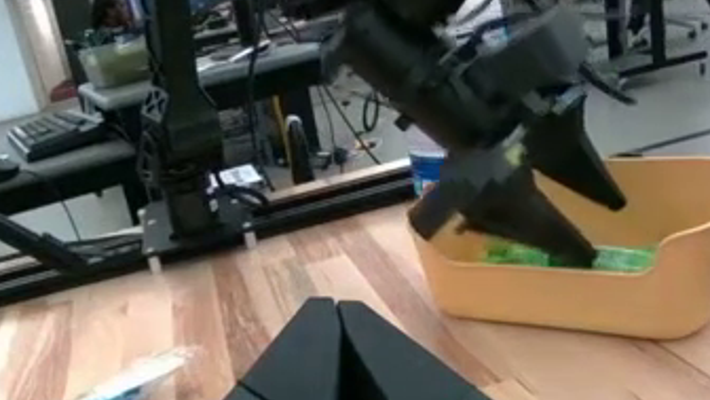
Input: Of the point at (x=408, y=7) and the point at (x=157, y=202), which sits deeper in the scene?
[A] the point at (x=157, y=202)
[B] the point at (x=408, y=7)
Output: [A] the point at (x=157, y=202)
Input: How far are the point at (x=170, y=354) and the point at (x=677, y=28) from each other?
[A] 5.401 m
[B] 17.661 m
[C] 9.767 m
Output: [A] 5.401 m
Input: Camera distance of the point at (x=677, y=28)?
[A] 0.883 m
[B] 5.174 m
[C] 2.870 m
[D] 1.592 m
Output: [B] 5.174 m
Input: What's the distance between the point at (x=157, y=202) and the point at (x=172, y=142)?
[A] 0.078 m
[B] 0.122 m
[C] 0.295 m
[D] 0.190 m
Output: [D] 0.190 m
Input: Determine whether the point at (x=172, y=142) or the point at (x=170, y=354) is closer to the camera.
[A] the point at (x=172, y=142)
[B] the point at (x=170, y=354)
Output: [B] the point at (x=170, y=354)
